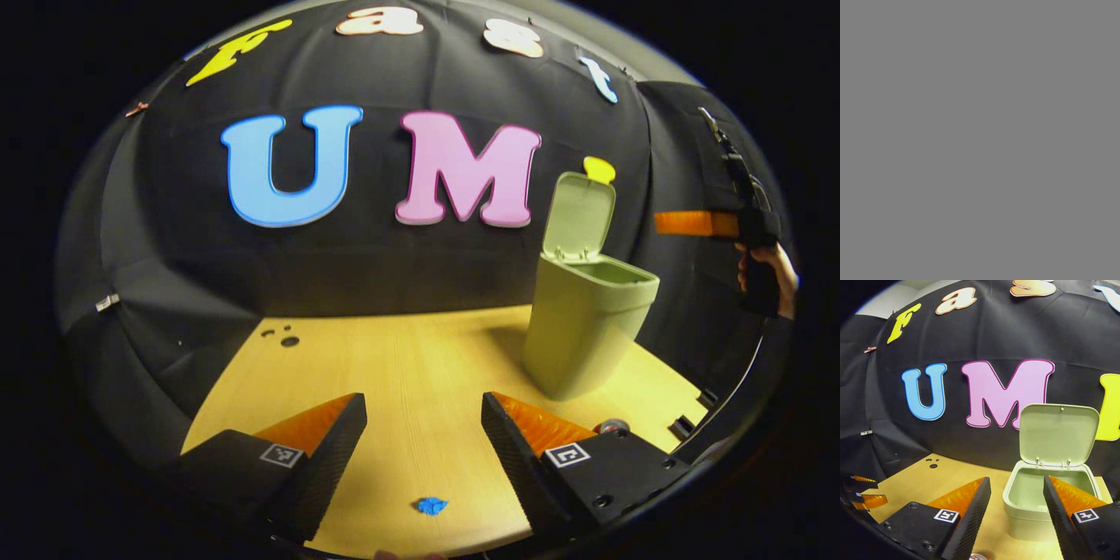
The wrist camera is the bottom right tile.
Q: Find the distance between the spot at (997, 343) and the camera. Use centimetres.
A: 43.4 centimetres
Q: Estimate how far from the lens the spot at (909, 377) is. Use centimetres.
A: 64.0 centimetres
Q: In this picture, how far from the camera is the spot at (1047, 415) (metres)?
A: 0.283 metres
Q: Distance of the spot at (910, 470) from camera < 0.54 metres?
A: no
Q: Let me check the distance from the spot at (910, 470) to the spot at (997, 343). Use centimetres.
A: 87.6 centimetres
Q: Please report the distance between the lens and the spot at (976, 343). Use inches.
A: 18.2 inches
